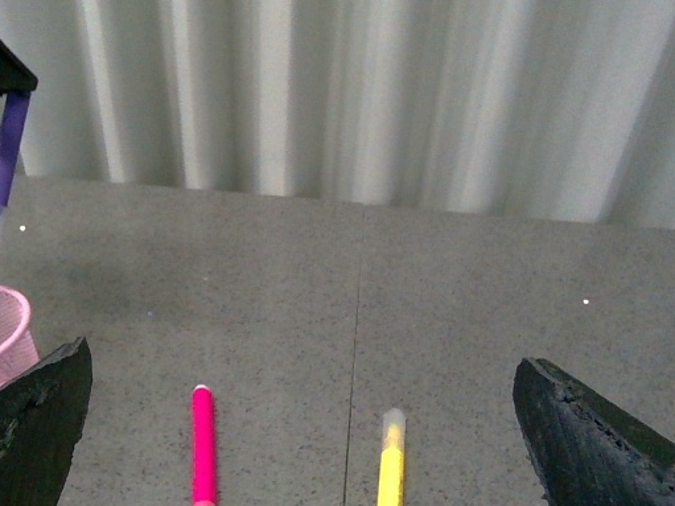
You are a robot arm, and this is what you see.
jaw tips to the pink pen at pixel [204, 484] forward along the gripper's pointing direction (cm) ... 13.3
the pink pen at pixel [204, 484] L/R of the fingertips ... left
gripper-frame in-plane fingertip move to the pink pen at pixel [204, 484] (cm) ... 4.4 left, then 22.0 down
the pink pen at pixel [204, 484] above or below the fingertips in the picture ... below
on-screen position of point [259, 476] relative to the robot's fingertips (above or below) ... below
